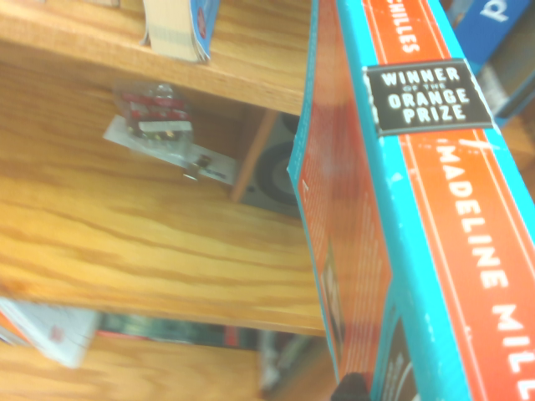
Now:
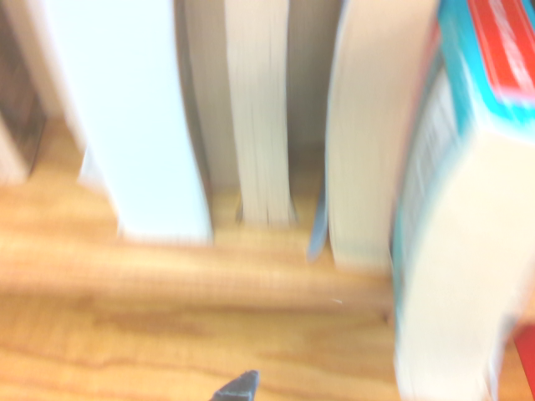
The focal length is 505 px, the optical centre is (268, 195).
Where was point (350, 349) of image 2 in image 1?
[192, 212]
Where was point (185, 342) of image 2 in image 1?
[45, 187]
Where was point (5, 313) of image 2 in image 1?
out of view
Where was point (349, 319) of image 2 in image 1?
[196, 190]
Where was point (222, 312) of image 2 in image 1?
[84, 169]
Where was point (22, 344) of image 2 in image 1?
out of view
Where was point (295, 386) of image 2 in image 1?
[138, 232]
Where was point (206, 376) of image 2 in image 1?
[60, 215]
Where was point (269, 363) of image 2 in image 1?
[119, 213]
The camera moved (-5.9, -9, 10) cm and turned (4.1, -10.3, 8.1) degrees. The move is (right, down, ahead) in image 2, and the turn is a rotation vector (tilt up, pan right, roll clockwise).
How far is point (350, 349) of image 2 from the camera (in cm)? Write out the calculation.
In image 1: (192, 212)
Lens distortion: small
Corrected for the turn = (192, 212) rotated by (-4.1, 10.3, -8.1) degrees = (289, 252)
Parallax in y = 252 - 349 = -97 px
Pixels from centre = 252 - 195 = 57 px
Depth = (focal length × move down - pixels from centre × move ahead) / parallax = (505 × (-9) - 57 × 10) / (-97) = (-4545 - 570) / (-97) = -5115 / (-97) = 52.7 cm
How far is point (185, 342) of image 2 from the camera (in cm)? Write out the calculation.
In image 1: (45, 187)
Lens distortion: small
Corrected for the turn = (45, 187) rotated by (-4.1, 10.3, -8.1) degrees = (149, 246)
Parallax in y = 246 - 342 = -96 px
Pixels from centre = 246 - 195 = 51 px
Depth = (focal length × move down - pixels from centre × move ahead) / parallax = (505 × (-9) - 51 × 10) / (-96) = (-4545 - 510) / (-96) = -5055 / (-96) = 52.7 cm
